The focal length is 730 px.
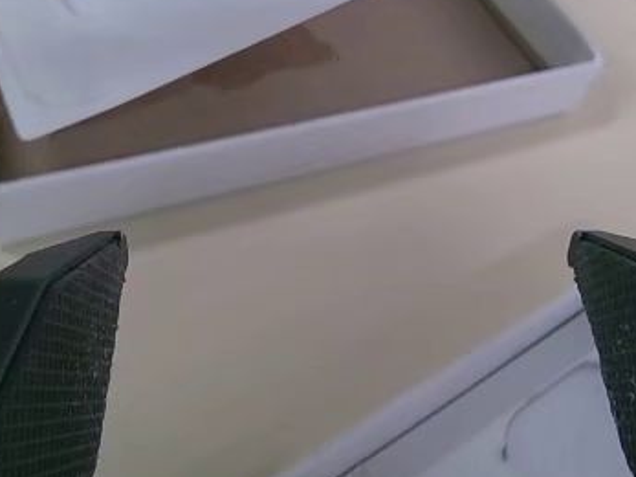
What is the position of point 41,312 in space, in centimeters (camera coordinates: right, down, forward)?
(-2.7, 0.7, 7.0)

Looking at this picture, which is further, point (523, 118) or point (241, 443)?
point (523, 118)

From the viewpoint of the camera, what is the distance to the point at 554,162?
23.1cm

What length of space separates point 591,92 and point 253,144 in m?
0.13

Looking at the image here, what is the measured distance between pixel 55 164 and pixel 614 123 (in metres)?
0.18

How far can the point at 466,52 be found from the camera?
9.95 inches

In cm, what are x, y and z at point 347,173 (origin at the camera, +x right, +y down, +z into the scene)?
(0.8, -1.9, 21.3)

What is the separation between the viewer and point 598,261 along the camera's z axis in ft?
0.32

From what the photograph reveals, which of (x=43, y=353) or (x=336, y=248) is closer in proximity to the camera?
(x=43, y=353)

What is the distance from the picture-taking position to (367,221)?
0.675 feet

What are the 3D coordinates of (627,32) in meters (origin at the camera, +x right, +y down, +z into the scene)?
(0.116, -0.077, 0.271)

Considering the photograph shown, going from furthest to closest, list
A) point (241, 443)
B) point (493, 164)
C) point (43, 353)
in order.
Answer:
1. point (493, 164)
2. point (241, 443)
3. point (43, 353)

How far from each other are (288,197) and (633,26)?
16.1 centimetres

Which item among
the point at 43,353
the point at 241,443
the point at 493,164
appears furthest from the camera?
the point at 493,164

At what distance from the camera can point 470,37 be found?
0.26m

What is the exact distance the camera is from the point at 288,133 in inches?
7.58

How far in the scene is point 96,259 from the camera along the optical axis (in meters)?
0.09

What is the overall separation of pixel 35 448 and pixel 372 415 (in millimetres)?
110

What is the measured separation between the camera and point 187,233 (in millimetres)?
191

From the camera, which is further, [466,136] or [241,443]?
[466,136]

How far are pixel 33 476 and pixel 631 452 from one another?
2.68 inches

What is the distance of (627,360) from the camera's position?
0.09 m
